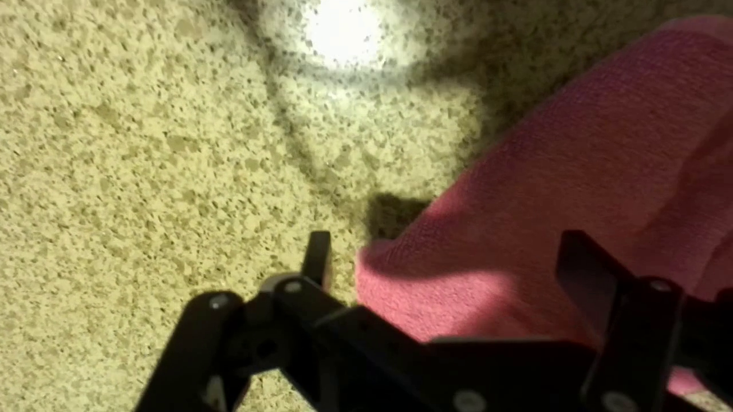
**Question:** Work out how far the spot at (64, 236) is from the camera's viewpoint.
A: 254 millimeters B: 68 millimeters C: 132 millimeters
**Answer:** A: 254 millimeters

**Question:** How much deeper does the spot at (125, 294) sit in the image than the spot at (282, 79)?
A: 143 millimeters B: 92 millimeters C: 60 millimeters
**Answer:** C: 60 millimeters

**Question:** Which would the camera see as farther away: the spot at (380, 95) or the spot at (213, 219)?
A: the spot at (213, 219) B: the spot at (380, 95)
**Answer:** A: the spot at (213, 219)

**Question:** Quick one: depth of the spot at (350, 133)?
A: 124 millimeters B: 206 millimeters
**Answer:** B: 206 millimeters

